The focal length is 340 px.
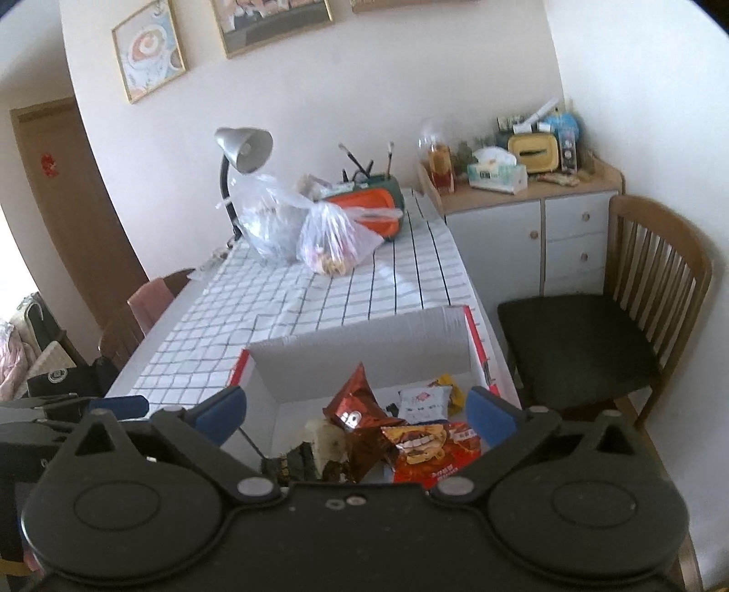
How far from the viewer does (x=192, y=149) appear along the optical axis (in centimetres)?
105.2

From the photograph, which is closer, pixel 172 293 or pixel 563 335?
pixel 563 335

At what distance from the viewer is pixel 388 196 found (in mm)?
730

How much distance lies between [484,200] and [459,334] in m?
0.603

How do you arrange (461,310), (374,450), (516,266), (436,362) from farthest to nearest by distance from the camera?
(516,266), (436,362), (461,310), (374,450)

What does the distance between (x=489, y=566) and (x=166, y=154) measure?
4.666 feet

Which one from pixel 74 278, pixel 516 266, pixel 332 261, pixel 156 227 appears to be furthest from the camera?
pixel 74 278

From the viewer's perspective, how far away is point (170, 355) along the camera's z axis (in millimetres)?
656

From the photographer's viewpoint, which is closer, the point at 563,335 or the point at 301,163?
the point at 563,335

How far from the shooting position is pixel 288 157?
107.9 cm

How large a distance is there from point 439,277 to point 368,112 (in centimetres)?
70.0

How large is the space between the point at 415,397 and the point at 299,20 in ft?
3.772

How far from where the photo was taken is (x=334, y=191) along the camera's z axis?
78.4 centimetres

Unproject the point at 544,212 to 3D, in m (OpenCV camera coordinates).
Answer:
(0.516, -0.272, 0.815)

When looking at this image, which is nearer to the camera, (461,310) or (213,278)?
(461,310)

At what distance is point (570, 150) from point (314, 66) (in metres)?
0.867

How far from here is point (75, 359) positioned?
1.586 metres

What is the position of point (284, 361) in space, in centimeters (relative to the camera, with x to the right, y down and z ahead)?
(-9.4, 6.6, 42.5)

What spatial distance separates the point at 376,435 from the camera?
0.300 meters

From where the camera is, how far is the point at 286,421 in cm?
43.9

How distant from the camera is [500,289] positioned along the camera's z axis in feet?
3.166

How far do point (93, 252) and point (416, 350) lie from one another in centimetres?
262.6

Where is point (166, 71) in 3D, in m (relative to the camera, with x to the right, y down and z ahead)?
(-0.699, -0.868, 0.855)
